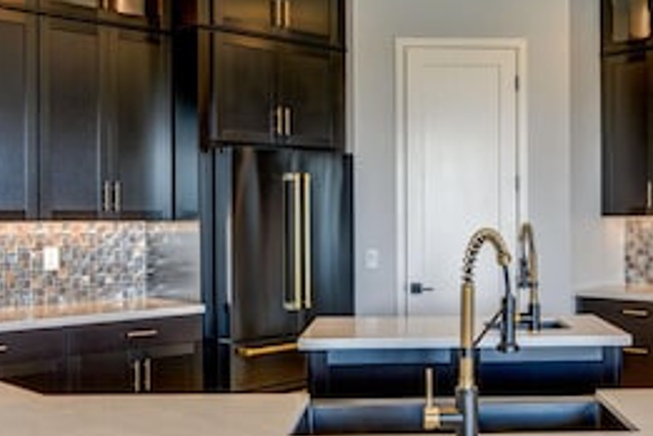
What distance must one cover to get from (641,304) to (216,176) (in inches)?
96.8

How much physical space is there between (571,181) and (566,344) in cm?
226

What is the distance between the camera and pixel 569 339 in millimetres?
3067

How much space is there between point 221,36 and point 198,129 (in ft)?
1.68

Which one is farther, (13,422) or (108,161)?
(108,161)

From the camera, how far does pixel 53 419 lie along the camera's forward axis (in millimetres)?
1970

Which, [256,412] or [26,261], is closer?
[256,412]

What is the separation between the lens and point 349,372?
3263mm

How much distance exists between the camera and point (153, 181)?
4.85 metres

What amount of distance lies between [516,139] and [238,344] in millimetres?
1995

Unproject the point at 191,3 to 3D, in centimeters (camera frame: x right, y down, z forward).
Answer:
(-70, -113, 472)

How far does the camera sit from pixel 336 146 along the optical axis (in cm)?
517

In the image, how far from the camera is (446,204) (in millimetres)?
5129

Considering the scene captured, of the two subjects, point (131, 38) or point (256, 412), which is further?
point (131, 38)

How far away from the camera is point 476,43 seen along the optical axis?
16.8 ft

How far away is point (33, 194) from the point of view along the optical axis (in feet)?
14.6

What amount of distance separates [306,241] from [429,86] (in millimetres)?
1179

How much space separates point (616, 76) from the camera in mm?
5213

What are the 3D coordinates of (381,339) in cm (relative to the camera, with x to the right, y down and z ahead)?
(21, 44, 318)

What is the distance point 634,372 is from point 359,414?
10.3 feet

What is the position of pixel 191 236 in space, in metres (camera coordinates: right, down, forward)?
(-0.71, 0.10, 4.80)
